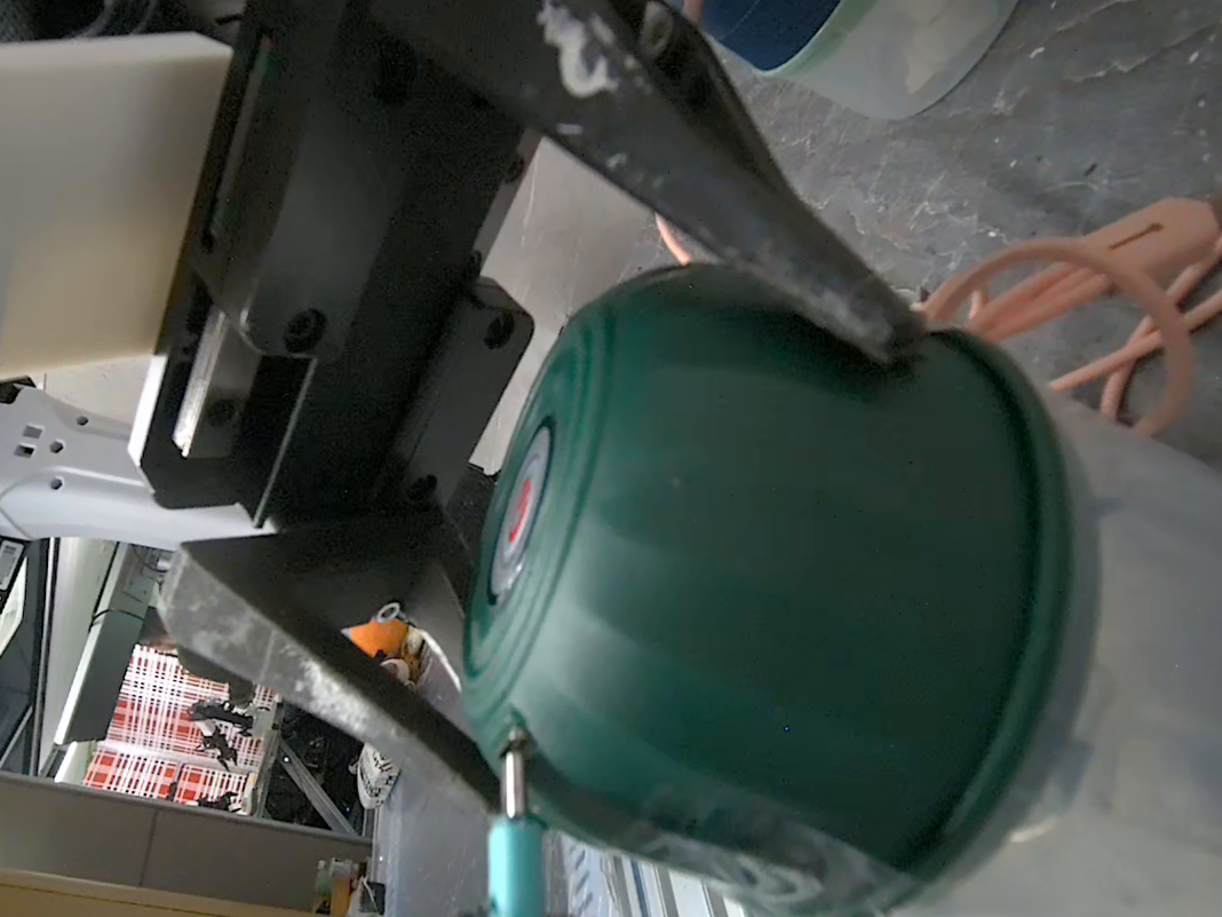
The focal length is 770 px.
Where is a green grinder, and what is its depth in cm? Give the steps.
Pixel: (766, 629)
Edge pixels: (692, 873), (851, 351)
Span in pixels = √((851 − 692)² + (873 − 351)²) = 546 px
Real span ≈ 6.4 cm
Distance = focal length × real span / span in pixels = 770 × 6.4 / 546 = 9.0 cm
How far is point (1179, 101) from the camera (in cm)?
20.3
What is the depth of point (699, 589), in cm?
8.6
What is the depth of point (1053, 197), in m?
0.233
